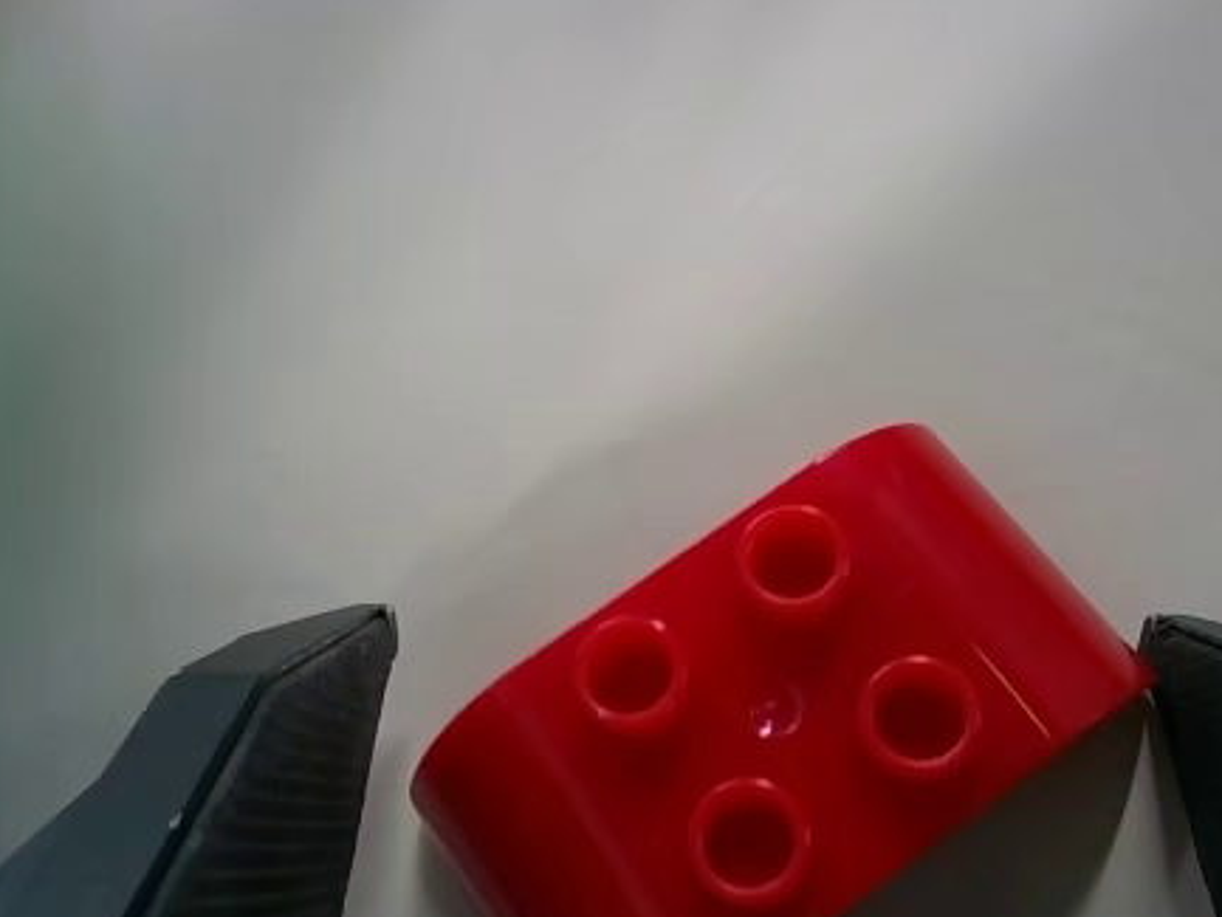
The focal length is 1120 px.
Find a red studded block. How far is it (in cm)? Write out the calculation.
Position in the image: (673, 794)
Edge pixels: (650, 576), (876, 885)
Span in pixels = sqrt((876 - 650)**2 + (885 - 576)**2) = 383 px
Physical span ~ 3.1 cm
Depth = focal length * physical span / span in pixels = 1120 * 3.1 / 383 = 9.1 cm
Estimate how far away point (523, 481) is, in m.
0.121
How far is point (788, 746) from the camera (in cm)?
8.9
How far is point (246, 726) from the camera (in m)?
0.071
